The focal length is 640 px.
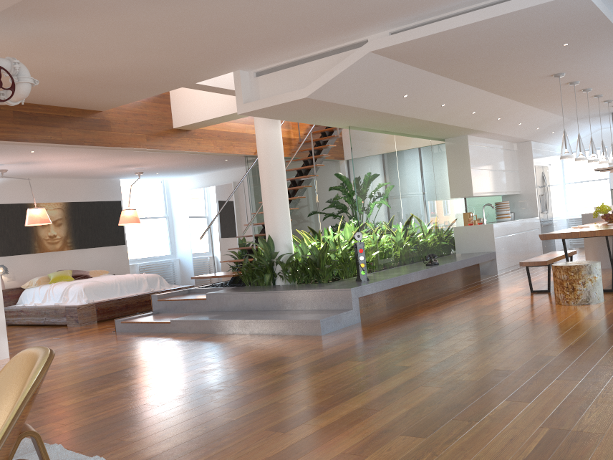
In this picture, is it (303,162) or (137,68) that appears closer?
(137,68)

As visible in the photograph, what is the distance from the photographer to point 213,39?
547 cm

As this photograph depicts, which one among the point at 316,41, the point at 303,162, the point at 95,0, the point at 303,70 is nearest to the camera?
the point at 95,0

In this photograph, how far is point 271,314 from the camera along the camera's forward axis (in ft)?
22.4

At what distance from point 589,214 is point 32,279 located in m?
8.68

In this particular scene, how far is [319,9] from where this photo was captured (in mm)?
4963

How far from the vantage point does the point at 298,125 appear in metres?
11.0

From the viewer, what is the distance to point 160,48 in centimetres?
557

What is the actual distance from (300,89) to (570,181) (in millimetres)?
10106

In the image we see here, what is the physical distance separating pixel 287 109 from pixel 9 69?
273 centimetres

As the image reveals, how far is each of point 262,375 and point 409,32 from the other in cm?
309

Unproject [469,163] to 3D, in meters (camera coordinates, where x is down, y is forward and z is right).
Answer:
(-1.08, 10.16, 2.62)

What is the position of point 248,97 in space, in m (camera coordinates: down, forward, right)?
(-1.37, 6.61, -0.60)

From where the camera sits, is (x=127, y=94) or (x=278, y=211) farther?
(x=278, y=211)

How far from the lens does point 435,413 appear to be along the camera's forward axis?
3264mm

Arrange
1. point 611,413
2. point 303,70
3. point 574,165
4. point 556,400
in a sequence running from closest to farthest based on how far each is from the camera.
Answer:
point 611,413 < point 556,400 < point 303,70 < point 574,165

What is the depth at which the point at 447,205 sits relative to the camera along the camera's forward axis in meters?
10.3

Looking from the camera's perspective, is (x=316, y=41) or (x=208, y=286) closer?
(x=316, y=41)

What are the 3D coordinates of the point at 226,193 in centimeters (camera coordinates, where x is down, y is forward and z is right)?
(-72, 1252, -156)

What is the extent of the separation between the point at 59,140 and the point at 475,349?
5229 mm

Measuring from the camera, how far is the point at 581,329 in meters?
5.00

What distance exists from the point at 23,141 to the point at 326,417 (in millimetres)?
5190

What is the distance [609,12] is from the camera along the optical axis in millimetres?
5344
